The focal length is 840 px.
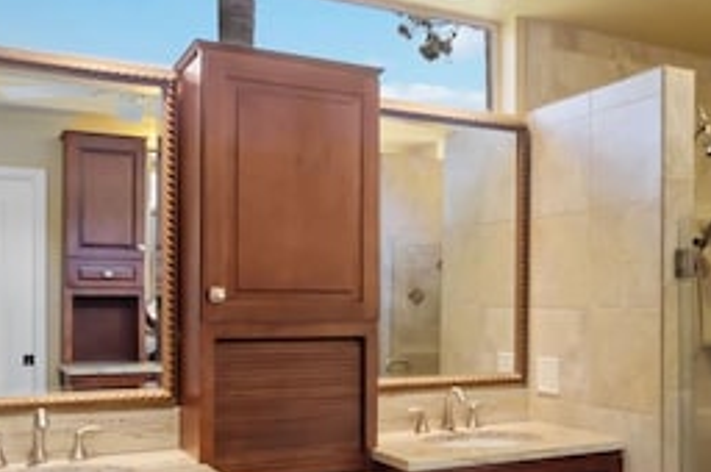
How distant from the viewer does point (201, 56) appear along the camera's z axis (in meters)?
2.52

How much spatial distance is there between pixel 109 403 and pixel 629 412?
163 centimetres

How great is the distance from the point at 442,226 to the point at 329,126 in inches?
27.3

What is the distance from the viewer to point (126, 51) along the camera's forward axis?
2.78 m

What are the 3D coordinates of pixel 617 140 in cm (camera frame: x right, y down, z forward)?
(89, -32, 278)

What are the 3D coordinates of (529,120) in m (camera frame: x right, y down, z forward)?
(0.68, -0.44, 3.24)

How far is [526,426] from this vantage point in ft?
9.99

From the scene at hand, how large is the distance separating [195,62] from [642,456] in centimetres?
183

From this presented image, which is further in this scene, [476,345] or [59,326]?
[476,345]

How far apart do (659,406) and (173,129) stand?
1746mm

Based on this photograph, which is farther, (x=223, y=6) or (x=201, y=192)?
(x=223, y=6)

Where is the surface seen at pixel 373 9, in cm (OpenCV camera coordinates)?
(8, -82, 320)

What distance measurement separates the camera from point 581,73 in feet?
11.1

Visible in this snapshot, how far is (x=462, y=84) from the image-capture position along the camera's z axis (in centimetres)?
330

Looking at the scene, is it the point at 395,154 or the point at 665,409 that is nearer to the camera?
the point at 665,409

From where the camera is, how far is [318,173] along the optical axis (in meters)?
2.59

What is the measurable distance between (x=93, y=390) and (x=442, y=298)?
124 centimetres

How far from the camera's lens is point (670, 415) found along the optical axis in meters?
2.53

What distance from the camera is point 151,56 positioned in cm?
280

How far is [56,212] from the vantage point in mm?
2613

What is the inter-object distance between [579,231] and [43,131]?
175cm
